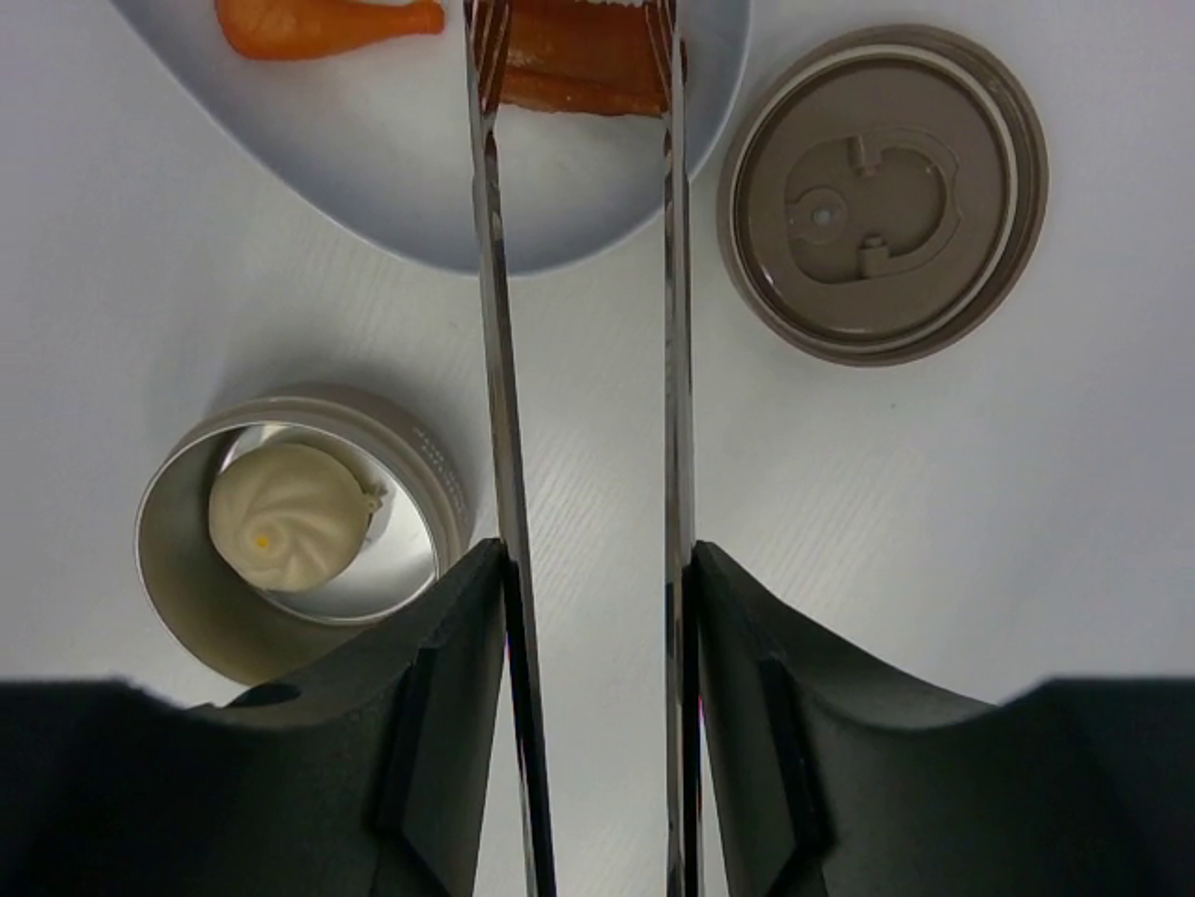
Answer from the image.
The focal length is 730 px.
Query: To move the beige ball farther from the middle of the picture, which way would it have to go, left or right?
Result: left
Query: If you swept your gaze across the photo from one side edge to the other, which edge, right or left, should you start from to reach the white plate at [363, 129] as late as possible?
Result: right
